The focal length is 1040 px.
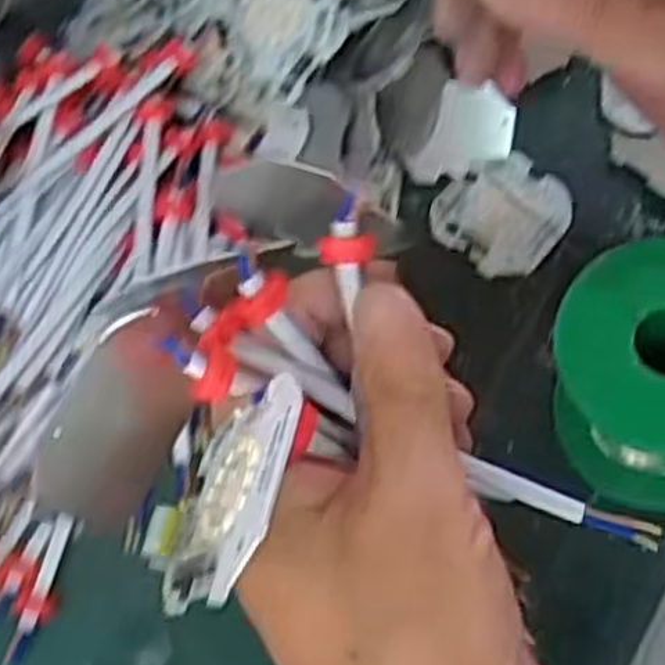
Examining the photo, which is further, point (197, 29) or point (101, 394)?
point (197, 29)

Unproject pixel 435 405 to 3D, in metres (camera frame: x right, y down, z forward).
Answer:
(0.023, 0.016, 0.236)

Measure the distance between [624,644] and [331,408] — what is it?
0.523 ft

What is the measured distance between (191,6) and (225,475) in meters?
0.257

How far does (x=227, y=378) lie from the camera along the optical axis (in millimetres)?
240

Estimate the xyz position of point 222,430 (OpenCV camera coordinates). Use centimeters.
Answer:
(-2.4, 2.2, 24.1)

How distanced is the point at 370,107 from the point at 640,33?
0.496 feet

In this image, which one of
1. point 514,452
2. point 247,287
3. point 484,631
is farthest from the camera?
point 514,452

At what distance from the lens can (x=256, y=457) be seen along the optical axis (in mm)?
217

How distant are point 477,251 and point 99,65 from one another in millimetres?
162

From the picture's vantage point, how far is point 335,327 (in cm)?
26.2

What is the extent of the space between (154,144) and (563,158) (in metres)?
0.160

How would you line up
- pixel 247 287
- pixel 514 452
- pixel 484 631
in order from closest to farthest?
pixel 484 631 → pixel 247 287 → pixel 514 452

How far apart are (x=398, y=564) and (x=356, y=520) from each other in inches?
0.49

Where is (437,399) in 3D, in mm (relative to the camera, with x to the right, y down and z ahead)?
(24, 15, 237)

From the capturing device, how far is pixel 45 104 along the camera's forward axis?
403 mm

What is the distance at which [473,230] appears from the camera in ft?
1.305

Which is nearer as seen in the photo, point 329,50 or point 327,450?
point 327,450

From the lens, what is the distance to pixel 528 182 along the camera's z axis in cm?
40.2

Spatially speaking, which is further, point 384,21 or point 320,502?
point 384,21

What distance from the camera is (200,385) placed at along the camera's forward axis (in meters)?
0.238

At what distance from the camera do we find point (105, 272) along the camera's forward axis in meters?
0.392

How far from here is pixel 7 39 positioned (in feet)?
1.494
